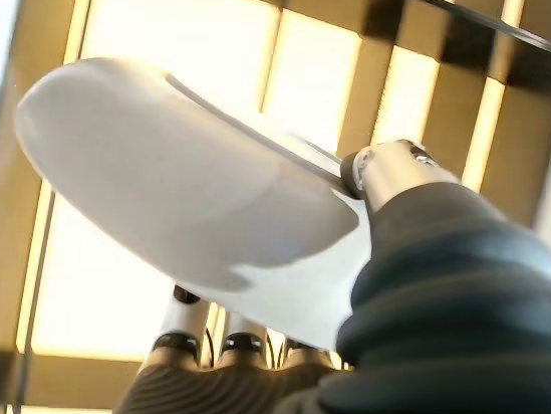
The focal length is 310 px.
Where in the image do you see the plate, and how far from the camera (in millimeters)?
(194, 190), 83 millimeters

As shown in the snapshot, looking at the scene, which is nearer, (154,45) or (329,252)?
(329,252)

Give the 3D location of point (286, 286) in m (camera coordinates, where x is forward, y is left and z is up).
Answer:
(0.087, -0.003, -0.023)

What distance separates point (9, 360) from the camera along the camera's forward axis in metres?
0.350

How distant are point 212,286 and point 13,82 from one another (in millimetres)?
372

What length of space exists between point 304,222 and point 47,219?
38.0 centimetres

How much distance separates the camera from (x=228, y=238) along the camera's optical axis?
84mm

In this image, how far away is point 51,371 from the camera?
1.176 feet

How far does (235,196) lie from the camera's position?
84mm

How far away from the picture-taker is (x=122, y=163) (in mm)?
84

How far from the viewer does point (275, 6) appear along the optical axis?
0.401 m

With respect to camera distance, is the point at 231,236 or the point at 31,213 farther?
the point at 31,213

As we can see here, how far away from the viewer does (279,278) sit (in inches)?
3.40

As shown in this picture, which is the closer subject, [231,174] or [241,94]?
[231,174]

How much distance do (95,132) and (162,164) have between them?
0.86 inches

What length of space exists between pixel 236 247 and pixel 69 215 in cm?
35.5

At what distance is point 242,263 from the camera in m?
0.085

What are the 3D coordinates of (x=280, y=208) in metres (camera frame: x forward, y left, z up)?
(0.085, -0.001, 0.000)
